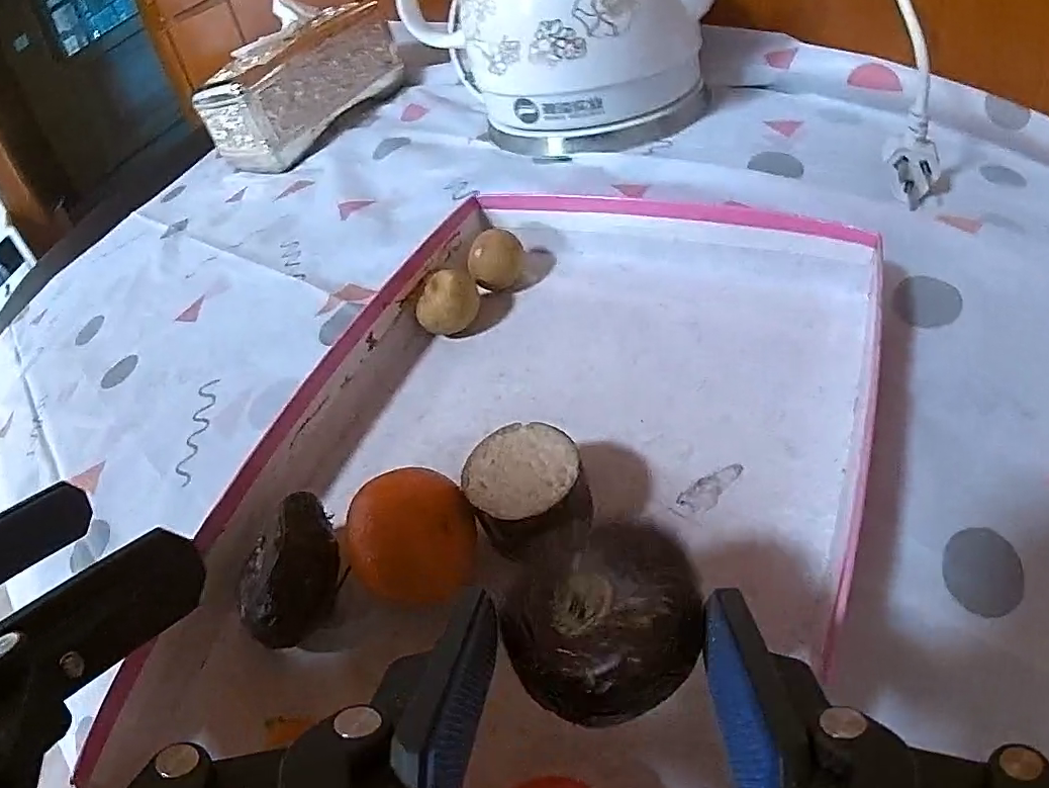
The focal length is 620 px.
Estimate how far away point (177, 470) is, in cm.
24.2
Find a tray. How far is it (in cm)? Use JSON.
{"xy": [703, 349], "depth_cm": 22.8}
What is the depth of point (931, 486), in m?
0.18
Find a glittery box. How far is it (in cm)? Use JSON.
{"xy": [283, 89], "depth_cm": 40.7}
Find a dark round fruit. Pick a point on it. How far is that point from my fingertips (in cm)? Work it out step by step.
Where the fingertips would meet: at (603, 608), depth ≈ 12.9 cm
Dark round fruit: at (602, 627), depth ≈ 10.4 cm
Ahead = object depth - fingertip depth = 10.4 - 12.9 = -2.5 cm
Right of the fingertips ≈ 0.0 cm
Down from the fingertips ≈ -0.4 cm
Distance = √(ahead² + right² + down²) = √((-2.5)² + 0.0² + (-0.4)²) = 2.5 cm
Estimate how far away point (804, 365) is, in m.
0.21
